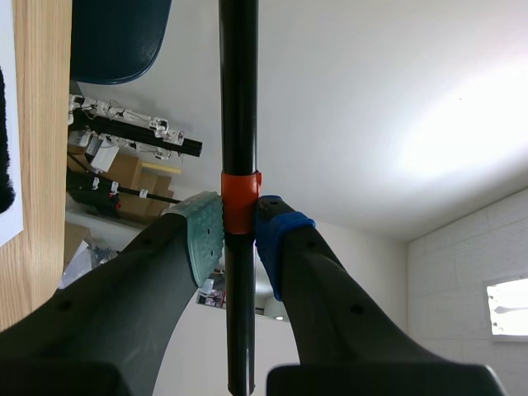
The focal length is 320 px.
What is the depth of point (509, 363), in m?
1.593
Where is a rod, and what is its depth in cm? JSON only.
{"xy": [238, 99], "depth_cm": 9.5}
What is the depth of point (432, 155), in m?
1.686
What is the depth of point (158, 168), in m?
2.275
